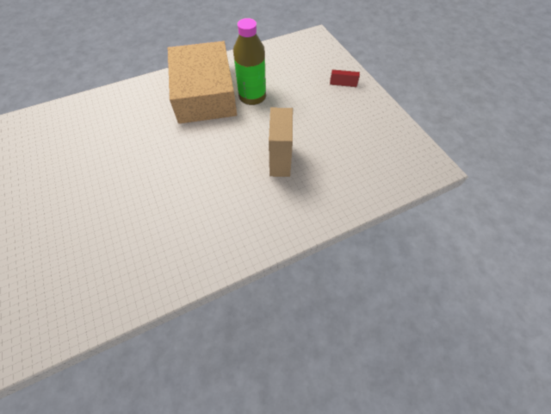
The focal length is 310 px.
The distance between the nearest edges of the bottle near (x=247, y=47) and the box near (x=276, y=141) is 10.9 cm.
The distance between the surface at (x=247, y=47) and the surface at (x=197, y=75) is 11.1 cm.
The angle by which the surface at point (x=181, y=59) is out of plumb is 90°.
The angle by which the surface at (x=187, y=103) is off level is 90°.
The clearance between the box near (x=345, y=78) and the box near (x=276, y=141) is 18.4 cm.
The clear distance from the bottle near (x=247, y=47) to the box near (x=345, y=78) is 13.3 cm.
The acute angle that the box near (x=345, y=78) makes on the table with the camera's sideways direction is 8°.
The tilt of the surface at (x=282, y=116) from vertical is 90°.
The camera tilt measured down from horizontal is 60°.
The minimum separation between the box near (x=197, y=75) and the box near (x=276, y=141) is 9.8 cm.
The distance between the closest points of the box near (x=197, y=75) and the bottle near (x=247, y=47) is 0.9 cm.
